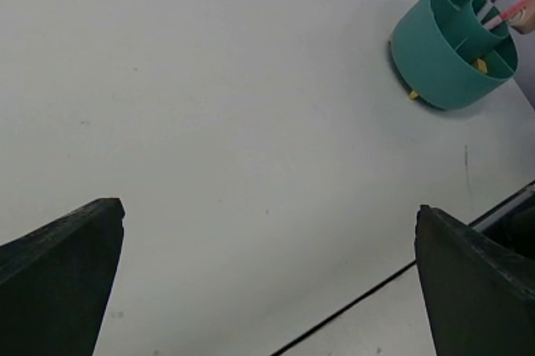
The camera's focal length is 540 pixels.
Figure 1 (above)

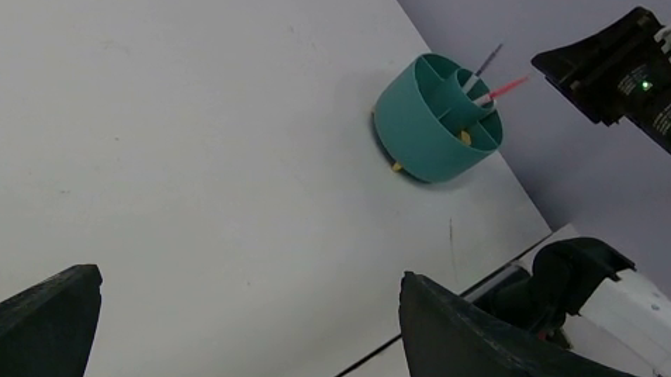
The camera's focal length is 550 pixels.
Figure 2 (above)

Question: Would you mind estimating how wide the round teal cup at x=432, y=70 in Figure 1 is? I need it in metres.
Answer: 0.141 m

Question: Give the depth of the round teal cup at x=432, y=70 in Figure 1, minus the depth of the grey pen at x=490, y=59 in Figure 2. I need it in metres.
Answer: -0.229 m

